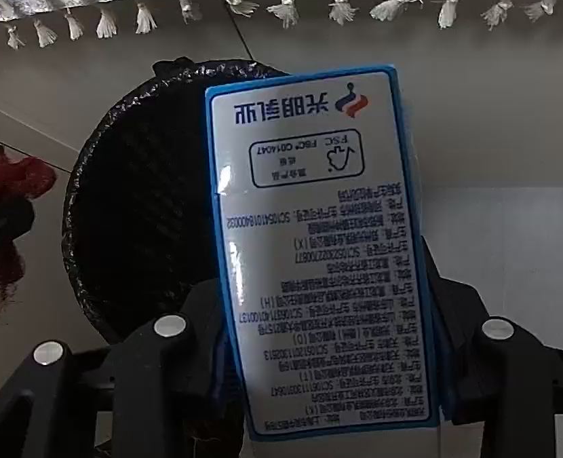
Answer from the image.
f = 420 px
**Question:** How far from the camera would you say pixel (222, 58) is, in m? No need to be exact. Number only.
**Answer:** 0.33

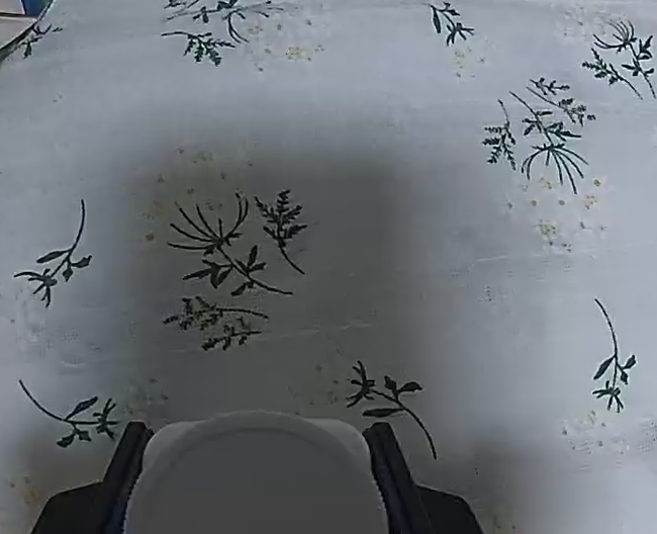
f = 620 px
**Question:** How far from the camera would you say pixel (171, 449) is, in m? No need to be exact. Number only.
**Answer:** 0.08

